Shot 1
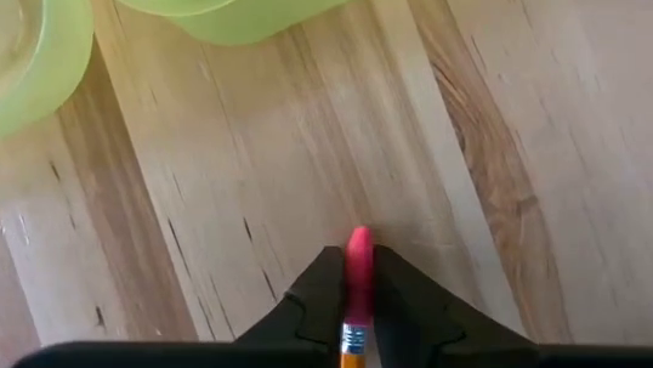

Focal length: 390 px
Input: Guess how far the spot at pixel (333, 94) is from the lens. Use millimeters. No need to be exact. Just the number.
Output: 108
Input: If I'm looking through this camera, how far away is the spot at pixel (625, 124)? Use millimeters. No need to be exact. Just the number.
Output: 104
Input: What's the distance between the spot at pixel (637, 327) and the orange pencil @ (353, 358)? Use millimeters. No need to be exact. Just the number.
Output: 77
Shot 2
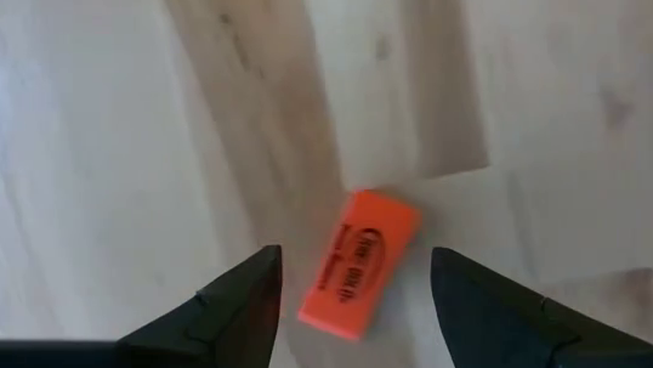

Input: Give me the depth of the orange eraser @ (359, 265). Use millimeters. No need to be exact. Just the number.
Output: 118
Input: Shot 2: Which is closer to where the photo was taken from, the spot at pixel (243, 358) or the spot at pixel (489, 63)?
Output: spot at pixel (243, 358)
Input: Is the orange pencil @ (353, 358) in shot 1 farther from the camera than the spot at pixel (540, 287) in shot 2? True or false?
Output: False
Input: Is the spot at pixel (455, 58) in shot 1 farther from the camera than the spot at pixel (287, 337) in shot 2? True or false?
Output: False
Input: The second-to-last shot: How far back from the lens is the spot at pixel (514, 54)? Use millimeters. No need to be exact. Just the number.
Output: 106
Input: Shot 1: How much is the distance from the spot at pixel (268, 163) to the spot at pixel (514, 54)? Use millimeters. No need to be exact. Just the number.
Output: 72
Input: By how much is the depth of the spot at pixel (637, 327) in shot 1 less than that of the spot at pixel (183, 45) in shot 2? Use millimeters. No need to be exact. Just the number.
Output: 21
